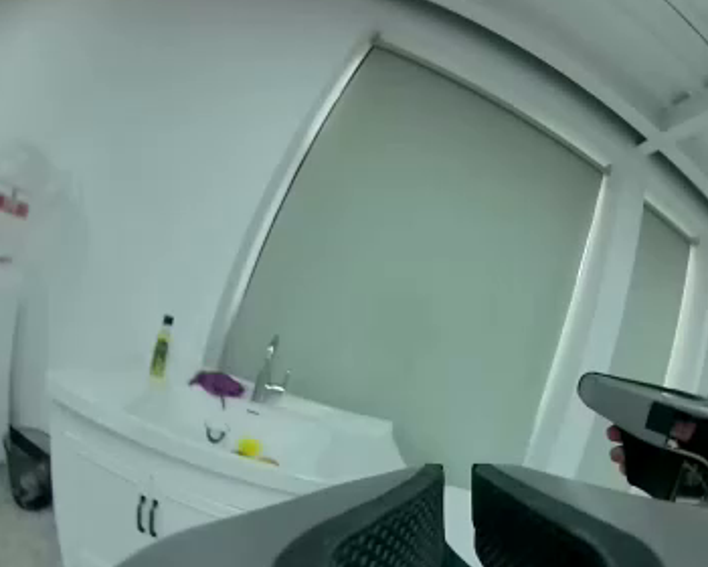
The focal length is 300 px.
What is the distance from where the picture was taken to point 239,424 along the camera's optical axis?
0.983 meters

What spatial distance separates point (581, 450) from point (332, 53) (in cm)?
221.8

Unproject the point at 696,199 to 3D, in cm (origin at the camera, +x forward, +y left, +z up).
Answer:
(127.2, -232.4, 72.0)

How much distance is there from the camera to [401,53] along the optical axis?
1.404 m

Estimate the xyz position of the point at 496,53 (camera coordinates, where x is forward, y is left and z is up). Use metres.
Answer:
(1.325, -0.655, 1.253)

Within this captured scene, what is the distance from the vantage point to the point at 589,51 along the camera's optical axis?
3.584ft

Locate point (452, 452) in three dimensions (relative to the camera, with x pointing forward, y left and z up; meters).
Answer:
(1.230, -0.418, -0.786)

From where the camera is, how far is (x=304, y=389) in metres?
1.252

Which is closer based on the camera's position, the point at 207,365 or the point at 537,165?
the point at 207,365

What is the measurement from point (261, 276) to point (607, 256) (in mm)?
1650

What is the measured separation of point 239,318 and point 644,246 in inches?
89.76

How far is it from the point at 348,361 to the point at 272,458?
0.486m

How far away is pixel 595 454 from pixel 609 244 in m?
1.191

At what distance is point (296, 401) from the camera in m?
1.097

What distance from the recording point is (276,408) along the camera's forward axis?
105.5 cm

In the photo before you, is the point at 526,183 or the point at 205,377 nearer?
the point at 205,377

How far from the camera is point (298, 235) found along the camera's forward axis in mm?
1318

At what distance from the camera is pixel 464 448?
48.55 inches

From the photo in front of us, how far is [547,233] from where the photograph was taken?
1352mm

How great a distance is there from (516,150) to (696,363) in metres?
1.825
